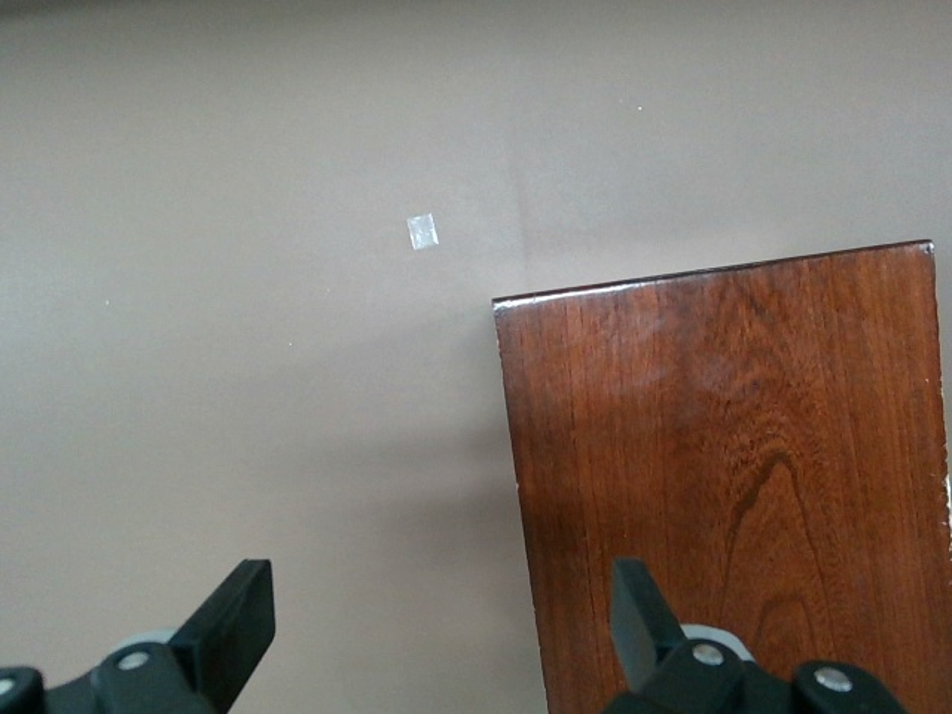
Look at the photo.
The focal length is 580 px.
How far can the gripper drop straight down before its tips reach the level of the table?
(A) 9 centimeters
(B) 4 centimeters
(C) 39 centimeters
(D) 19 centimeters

(C) 39 centimeters

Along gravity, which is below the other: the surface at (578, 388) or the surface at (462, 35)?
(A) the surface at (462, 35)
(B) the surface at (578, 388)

(A) the surface at (462, 35)

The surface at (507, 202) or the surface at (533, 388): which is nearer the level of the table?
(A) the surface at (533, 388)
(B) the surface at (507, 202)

(B) the surface at (507, 202)

